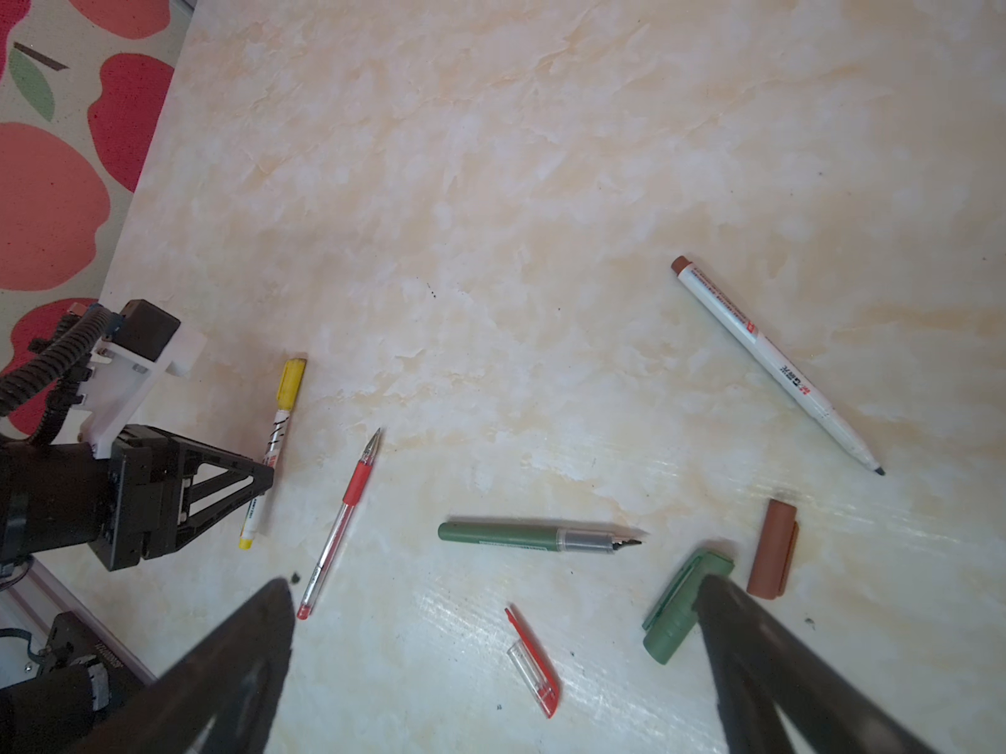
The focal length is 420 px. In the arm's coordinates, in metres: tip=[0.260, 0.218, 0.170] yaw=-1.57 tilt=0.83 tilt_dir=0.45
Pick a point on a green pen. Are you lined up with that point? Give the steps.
Green pen: pixel (508, 535)
Where the gripper would land if lowered vertically: (615, 526)
Offset right in the picture ≈ -0.060 m
Offset up in the picture ≈ -0.006 m
Picture right, in the arm's axes = (cos(yaw), sin(yaw)) = (cos(-1.57), sin(-1.57)) = (0.001, -1.000)
Picture up, in the arm's axes = (-sin(yaw), cos(yaw)) = (1.000, 0.001)
Move = offset right × picture right + offset up × picture up = -0.060 × (0.001, -1.000) + (-0.006) × (1.000, 0.001) = (-0.006, 0.060) m
Target = tip + move = (0.260, 0.218) + (-0.006, 0.060) = (0.254, 0.278) m
Length of the move = √((-0.006)² + 0.060²) = 0.060 m
Lined up (within 0.02 m)? 0.060 ≥ 0.02, so no
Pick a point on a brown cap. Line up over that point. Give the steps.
Brown cap: pixel (780, 529)
Where the gripper would land if lowered vertically: (615, 526)
Offset right in the picture ≈ 0.076 m
Offset up in the picture ≈ 0.002 m
Picture right, in the arm's axes = (cos(yaw), sin(yaw)) = (cos(-1.57), sin(-1.57)) = (0.001, -1.000)
Picture up, in the arm's axes = (-sin(yaw), cos(yaw)) = (1.000, 0.001)
Move = offset right × picture right + offset up × picture up = 0.076 × (0.001, -1.000) + 0.002 × (1.000, 0.001) = (0.002, -0.076) m
Target = tip + move = (0.260, 0.218) + (0.002, -0.076) = (0.262, 0.142) m
Length of the move = √(0.002² + (-0.076)²) = 0.076 m
Lined up before moving (within 0.02 m)? 0.076 ≥ 0.02, so no
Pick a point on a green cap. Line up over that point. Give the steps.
Green cap: pixel (671, 619)
Where the gripper would land if lowered vertically: (615, 526)
Offset right in the picture ≈ 0.025 m
Offset up in the picture ≈ -0.038 m
Picture right, in the arm's axes = (cos(yaw), sin(yaw)) = (cos(-1.57), sin(-1.57)) = (0.001, -1.000)
Picture up, in the arm's axes = (-sin(yaw), cos(yaw)) = (1.000, 0.001)
Move = offset right × picture right + offset up × picture up = 0.025 × (0.001, -1.000) + (-0.038) × (1.000, 0.001) = (-0.038, -0.025) m
Target = tip + move = (0.260, 0.218) + (-0.038, -0.025) = (0.222, 0.193) m
Length of the move = √((-0.038)² + (-0.025)²) = 0.045 m
Lined up before moving (within 0.02 m)? 0.045 ≥ 0.02, so no
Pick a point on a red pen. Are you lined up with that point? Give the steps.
Red pen: pixel (353, 496)
Where the gripper would land if lowered vertically: (615, 526)
Offset right in the picture ≈ -0.182 m
Offset up in the picture ≈ 0.014 m
Picture right, in the arm's axes = (cos(yaw), sin(yaw)) = (cos(-1.57), sin(-1.57)) = (0.001, -1.000)
Picture up, in the arm's axes = (-sin(yaw), cos(yaw)) = (1.000, 0.001)
Move = offset right × picture right + offset up × picture up = -0.182 × (0.001, -1.000) + 0.014 × (1.000, 0.001) = (0.014, 0.182) m
Target = tip + move = (0.260, 0.218) + (0.014, 0.182) = (0.274, 0.400) m
Length of the move = √(0.014² + 0.182²) = 0.183 m
Lined up (within 0.02 m)? 0.183 ≥ 0.02, so no
